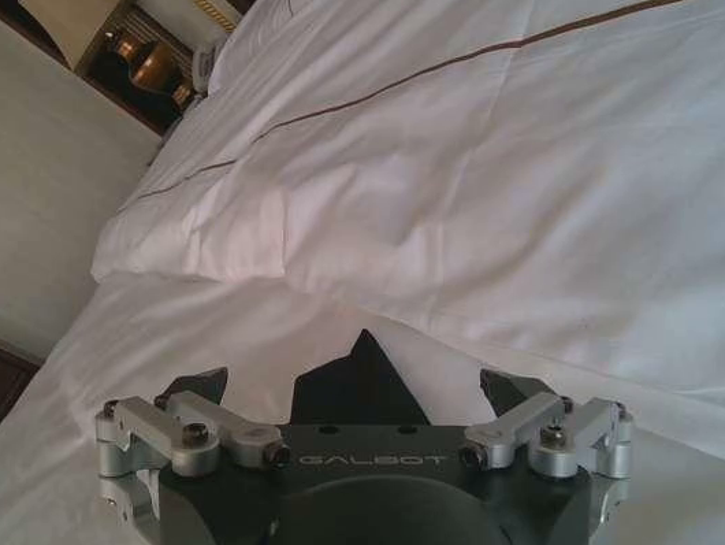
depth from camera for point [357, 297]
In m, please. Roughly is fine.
Roughly 0.36 meters
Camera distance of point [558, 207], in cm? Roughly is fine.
Roughly 25 centimeters
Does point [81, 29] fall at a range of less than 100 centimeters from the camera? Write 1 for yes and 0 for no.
0
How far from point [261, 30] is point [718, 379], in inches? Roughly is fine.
Roughly 55 inches
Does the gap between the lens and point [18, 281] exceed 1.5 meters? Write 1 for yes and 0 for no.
1
